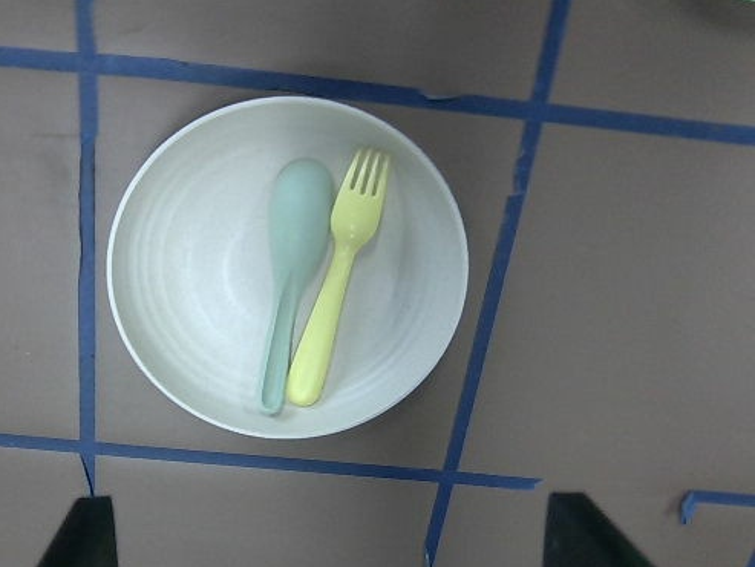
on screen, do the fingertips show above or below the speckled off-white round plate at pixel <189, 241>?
below
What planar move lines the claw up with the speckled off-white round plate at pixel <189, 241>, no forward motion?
0.068 m to the left / 0.041 m up
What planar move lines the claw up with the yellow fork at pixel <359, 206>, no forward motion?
0.027 m to the right / 0.061 m up
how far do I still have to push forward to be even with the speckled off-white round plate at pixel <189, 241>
0.262 m
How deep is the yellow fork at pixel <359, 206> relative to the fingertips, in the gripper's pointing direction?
0.244 m
